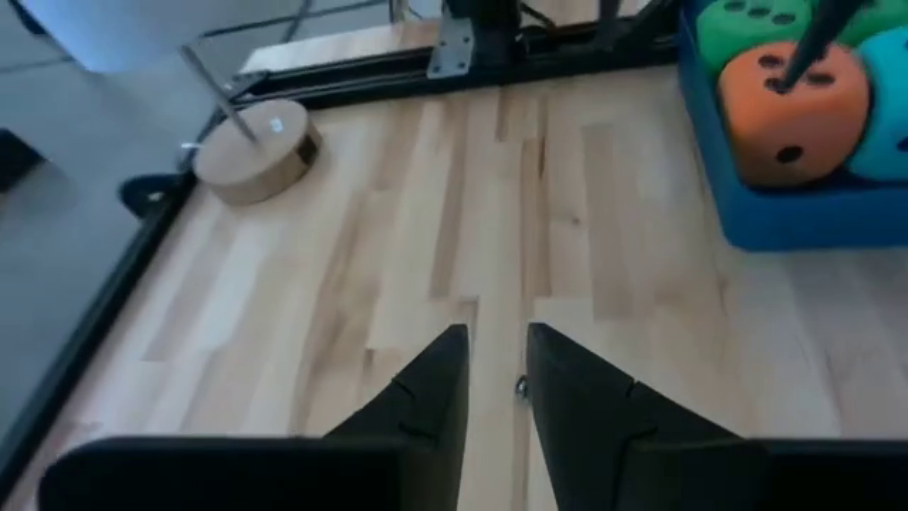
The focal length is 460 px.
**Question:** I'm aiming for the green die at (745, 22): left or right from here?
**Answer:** Right.

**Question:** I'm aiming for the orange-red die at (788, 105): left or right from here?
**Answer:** Right.

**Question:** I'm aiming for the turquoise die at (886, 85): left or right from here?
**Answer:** Right.

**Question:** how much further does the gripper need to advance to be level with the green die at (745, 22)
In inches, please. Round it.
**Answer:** 12 inches.

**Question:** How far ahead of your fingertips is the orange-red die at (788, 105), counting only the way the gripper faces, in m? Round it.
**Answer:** 0.23 metres.

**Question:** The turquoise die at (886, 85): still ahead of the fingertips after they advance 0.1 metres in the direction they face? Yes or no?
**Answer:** Yes.

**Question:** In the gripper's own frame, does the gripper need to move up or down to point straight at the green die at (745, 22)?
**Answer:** Up.

